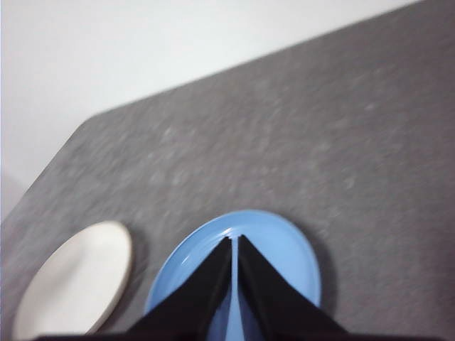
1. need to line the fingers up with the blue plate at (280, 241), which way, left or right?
right
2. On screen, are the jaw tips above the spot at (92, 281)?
yes
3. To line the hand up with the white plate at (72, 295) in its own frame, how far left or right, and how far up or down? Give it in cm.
left: 23 cm, down: 26 cm
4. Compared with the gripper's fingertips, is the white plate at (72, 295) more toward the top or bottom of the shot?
bottom
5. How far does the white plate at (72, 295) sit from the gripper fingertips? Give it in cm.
around 44 cm
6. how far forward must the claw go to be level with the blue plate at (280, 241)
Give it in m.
around 0.20 m
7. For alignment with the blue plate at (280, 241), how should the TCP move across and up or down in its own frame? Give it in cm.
right: 5 cm, down: 13 cm
